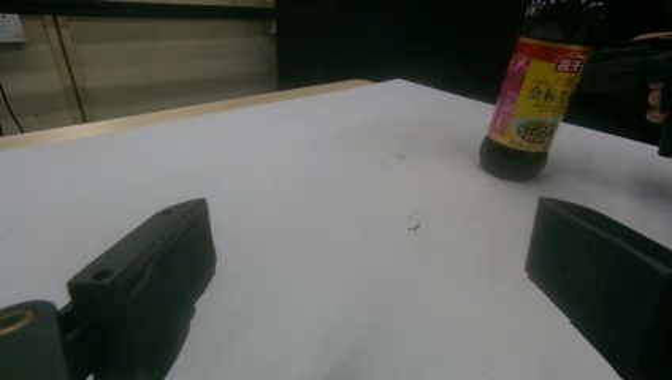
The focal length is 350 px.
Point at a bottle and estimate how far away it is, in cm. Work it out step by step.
Position in the image: (558, 37)
Opposite edges: (508, 74), (571, 95)
Span in the image = √((571 - 508)² + (95 - 74)²) = 66 px
True span ≈ 5.7 cm
Distance = focal length · true span / span in the image = 350 · 5.7 / 66 = 30.2 cm
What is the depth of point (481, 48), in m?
0.849
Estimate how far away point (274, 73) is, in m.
1.954
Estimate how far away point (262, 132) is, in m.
0.405
